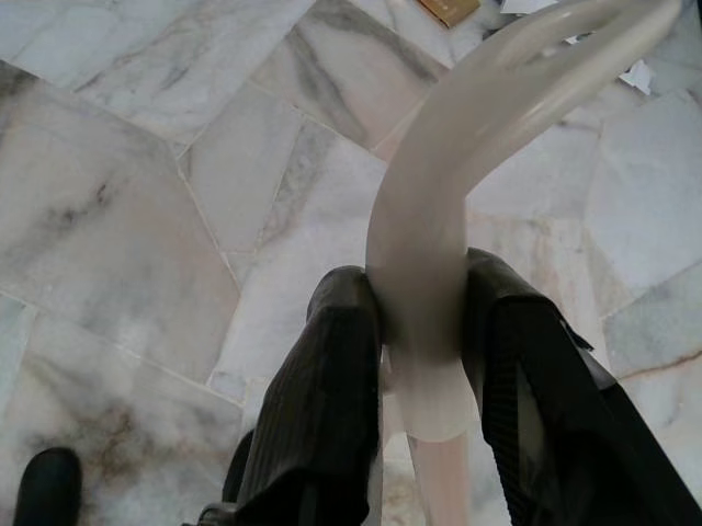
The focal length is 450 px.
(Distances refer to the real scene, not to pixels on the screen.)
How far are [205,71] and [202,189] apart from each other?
0.220 metres

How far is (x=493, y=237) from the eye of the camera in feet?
2.634

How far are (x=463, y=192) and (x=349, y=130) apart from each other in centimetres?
74.0

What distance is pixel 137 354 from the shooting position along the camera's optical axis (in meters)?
0.652

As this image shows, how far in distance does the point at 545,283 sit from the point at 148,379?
68.5 centimetres

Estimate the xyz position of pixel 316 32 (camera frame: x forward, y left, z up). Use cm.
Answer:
(82.6, 6.9, 41.9)

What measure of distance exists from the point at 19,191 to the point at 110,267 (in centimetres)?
18.8

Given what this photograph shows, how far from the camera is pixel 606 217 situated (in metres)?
0.849

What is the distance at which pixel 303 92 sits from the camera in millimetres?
789

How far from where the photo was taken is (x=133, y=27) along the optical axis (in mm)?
771

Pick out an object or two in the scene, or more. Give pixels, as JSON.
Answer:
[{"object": "curved pale handle", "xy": [483, 119]}]

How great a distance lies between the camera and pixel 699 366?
80.6 centimetres

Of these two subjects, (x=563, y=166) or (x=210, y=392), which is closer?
(x=210, y=392)

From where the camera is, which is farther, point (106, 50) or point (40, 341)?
point (106, 50)

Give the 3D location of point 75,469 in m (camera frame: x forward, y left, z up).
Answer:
(0.600, 0.383, -0.297)

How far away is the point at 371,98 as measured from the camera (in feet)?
2.665

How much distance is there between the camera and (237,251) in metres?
0.703
